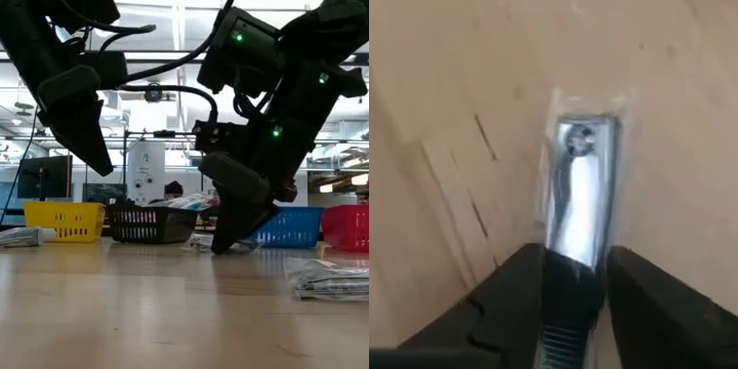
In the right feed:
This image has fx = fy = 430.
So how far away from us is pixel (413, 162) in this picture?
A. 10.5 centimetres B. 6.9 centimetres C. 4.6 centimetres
A
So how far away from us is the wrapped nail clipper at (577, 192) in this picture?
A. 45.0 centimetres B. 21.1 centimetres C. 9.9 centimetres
C
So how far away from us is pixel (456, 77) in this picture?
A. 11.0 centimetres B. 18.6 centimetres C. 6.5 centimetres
A
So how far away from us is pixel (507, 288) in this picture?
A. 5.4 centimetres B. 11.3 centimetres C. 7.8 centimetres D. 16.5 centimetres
C
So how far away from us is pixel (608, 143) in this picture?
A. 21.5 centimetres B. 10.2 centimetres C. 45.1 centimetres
B
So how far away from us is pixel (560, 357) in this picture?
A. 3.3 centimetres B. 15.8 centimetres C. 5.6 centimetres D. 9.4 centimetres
D
